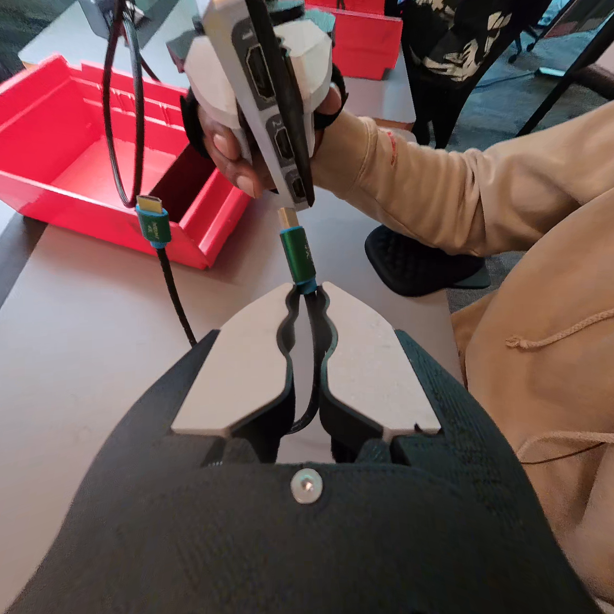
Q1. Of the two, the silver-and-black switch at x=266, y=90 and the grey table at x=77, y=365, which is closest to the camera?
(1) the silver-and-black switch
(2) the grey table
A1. 1

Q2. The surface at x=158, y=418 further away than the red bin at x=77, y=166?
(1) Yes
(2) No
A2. 2

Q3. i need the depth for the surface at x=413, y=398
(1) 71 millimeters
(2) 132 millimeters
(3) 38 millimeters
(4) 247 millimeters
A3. 1

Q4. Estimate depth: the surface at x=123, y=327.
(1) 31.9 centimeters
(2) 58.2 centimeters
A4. 1

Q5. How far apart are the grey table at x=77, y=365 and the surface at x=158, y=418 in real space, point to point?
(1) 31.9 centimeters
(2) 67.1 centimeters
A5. 1

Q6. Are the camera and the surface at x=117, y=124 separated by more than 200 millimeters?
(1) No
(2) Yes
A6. 2

